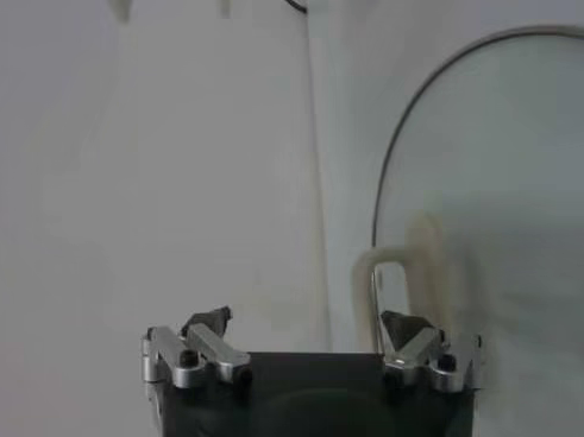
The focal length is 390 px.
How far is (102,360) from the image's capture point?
0.52 metres

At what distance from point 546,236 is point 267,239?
398 mm

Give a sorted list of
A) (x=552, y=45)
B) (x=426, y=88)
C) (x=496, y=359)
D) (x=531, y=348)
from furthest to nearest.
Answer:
1. (x=426, y=88)
2. (x=496, y=359)
3. (x=531, y=348)
4. (x=552, y=45)

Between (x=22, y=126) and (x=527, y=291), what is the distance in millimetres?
584

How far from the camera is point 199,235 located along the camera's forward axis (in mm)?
531

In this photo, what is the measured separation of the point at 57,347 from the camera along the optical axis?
511 mm

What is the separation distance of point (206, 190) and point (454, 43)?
0.38 meters

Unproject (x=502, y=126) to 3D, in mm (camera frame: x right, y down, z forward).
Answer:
(103, -45, 191)

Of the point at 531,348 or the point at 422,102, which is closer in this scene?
the point at 531,348

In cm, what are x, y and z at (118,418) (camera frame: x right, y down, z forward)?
(-23.3, 26.8, 51.9)

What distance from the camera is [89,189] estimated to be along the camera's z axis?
0.52 meters

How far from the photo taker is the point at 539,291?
0.18 metres

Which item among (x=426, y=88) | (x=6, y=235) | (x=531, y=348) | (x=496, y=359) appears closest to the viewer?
(x=531, y=348)

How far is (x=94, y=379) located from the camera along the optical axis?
0.52 m

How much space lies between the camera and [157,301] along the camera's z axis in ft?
1.72

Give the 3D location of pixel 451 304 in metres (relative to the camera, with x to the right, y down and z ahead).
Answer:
(0.108, 0.058, 0.263)

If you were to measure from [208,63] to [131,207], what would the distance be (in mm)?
221

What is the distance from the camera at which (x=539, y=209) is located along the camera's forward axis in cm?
17.4

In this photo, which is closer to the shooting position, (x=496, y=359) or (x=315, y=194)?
(x=496, y=359)

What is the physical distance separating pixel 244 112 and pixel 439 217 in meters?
0.36

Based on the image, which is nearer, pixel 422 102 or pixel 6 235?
pixel 422 102

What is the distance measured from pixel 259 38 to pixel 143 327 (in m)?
0.42

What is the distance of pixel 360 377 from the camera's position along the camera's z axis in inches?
6.10
